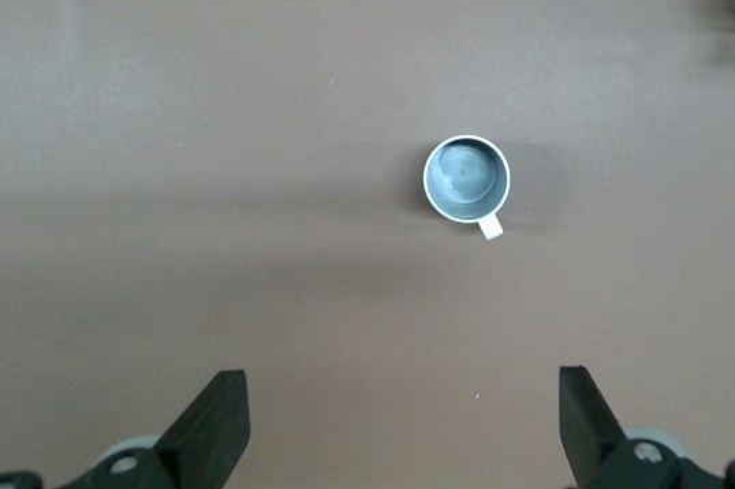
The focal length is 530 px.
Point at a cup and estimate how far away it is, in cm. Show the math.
Pixel: (466, 178)
Edges: (459, 222), (474, 136)
Apparent size = sqrt((474 - 459)**2 + (222 - 136)**2) = 87 px
Physical size ~ 9.5 cm
Distance from the camera = focal length * physical size / apparent size = 530 * 9.5 / 87 = 57.9 cm
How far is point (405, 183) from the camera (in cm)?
59.5
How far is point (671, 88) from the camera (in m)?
0.58
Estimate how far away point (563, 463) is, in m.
0.62
